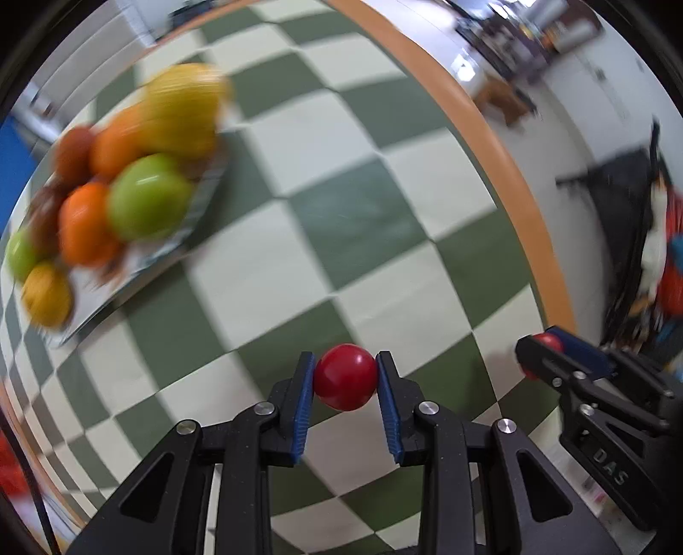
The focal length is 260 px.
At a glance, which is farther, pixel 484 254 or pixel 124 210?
pixel 484 254

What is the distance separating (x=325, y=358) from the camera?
0.116 metres

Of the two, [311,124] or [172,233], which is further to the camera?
[311,124]

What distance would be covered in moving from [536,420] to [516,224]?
0.673 ft

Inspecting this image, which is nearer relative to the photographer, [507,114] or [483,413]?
[483,413]

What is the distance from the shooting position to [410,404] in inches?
3.23

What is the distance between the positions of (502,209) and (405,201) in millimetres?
93

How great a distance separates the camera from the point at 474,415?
0.189 meters

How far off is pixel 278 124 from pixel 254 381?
0.196 metres

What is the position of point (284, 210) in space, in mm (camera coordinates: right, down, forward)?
(-41, -55, 173)

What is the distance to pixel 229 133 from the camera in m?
0.168

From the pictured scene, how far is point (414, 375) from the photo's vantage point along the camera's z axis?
0.599ft

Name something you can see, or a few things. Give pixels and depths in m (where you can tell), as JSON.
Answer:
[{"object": "small red tomato", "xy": [345, 376], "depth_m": 0.109}, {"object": "tray", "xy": [188, 229]}, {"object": "large yellow fruit", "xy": [183, 110], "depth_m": 0.094}]

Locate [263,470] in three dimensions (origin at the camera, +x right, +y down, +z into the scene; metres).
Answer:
(-0.021, 0.047, 0.054)

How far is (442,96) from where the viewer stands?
18.5 centimetres

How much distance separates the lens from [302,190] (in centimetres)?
17.4

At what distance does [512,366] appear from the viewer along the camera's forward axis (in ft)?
0.629

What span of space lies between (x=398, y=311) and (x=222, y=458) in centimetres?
14.6
